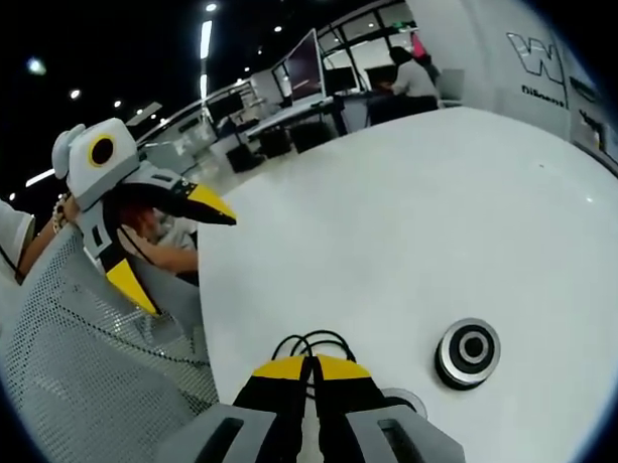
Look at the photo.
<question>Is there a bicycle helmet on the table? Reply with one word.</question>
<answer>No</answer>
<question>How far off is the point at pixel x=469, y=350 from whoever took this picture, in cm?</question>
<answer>~8.0 centimetres</answer>
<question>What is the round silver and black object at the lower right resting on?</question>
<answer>The white tabletop.</answer>
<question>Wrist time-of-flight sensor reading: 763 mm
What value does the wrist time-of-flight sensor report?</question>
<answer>763 mm</answer>
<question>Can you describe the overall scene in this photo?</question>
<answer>A gripper with yellow-tipped jaws reaches over a white table that holds a round silver and black object and some black cable. A second, similar gripper is held up at the left beside a grey mesh surface. Behind them is an office with desks, monitors, people and a dark ceiling with bright lights.</answer>
